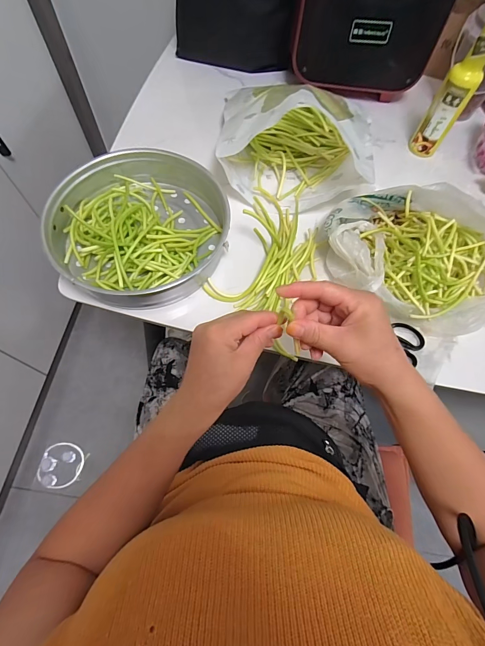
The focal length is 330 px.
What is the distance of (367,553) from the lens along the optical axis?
230 mm

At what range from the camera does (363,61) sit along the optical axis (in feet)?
2.044

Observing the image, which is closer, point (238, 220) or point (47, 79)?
point (238, 220)

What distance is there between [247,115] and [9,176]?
0.647 metres

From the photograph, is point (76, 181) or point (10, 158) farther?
point (10, 158)

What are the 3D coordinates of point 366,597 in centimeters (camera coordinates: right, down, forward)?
(7.7, 17.0, 20.2)

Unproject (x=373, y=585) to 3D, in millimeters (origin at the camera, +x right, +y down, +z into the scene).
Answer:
(84, 168, 209)

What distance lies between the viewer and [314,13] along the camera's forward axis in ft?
1.891

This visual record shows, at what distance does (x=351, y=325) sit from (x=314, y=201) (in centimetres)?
34.8

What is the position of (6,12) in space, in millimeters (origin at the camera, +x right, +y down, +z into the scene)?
(-535, -706, 742)

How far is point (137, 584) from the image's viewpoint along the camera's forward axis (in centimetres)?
21.2

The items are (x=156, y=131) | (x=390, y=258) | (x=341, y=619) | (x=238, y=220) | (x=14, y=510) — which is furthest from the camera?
(x=14, y=510)

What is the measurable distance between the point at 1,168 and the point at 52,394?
72.9cm

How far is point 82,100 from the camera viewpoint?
104.9 centimetres

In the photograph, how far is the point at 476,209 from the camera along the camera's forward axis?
445mm

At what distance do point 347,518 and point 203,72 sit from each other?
0.858m

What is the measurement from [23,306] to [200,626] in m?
0.966

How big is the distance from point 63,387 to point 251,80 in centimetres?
110.3

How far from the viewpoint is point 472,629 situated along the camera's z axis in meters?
0.186

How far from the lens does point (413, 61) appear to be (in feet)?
2.002

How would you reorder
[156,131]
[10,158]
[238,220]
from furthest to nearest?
[10,158] > [156,131] > [238,220]

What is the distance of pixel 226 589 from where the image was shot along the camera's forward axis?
0.674 ft

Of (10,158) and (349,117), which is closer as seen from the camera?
(349,117)
